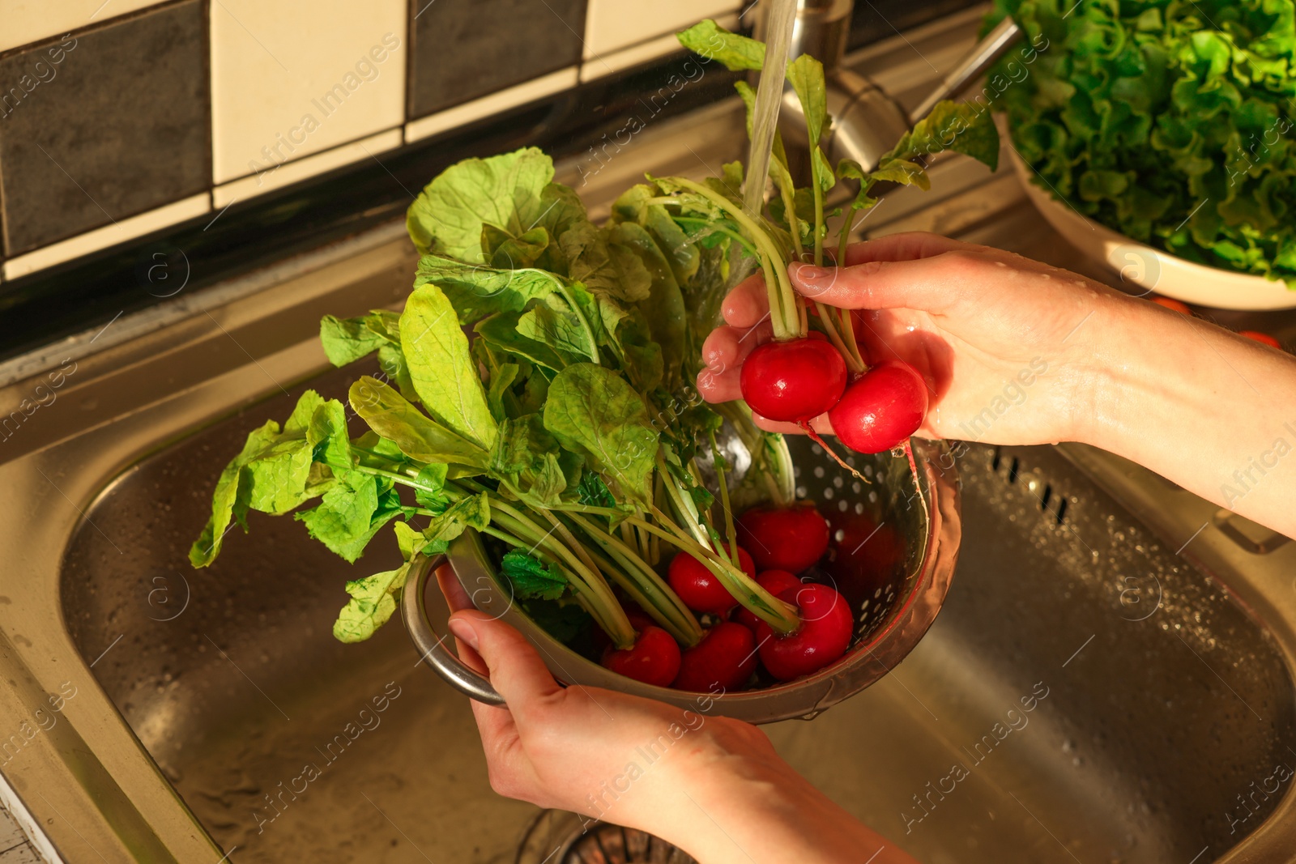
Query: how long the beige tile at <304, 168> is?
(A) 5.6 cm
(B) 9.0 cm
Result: (B)
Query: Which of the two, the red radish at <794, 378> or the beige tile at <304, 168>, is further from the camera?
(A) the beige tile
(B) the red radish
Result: (A)
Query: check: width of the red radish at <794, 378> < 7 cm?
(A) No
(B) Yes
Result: (B)
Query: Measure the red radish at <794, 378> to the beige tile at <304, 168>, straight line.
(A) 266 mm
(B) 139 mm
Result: (A)
